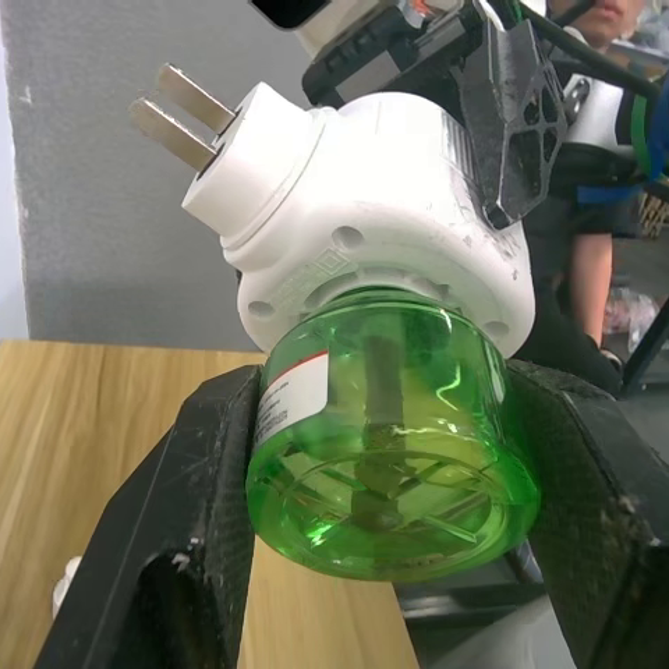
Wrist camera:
Prompt: Considering the gripper fingers open to 5.1 centimetres, is the green bottle too wide to fit between them?
Response: No.

Prompt: From the heater at (x=365, y=209), in which camera directions and by how much does the green bottle at (x=381, y=445) lie? Left/right, up/down, forward/back please. Round it.
Response: 0 centimetres to the right / 3 centimetres down / 2 centimetres back.

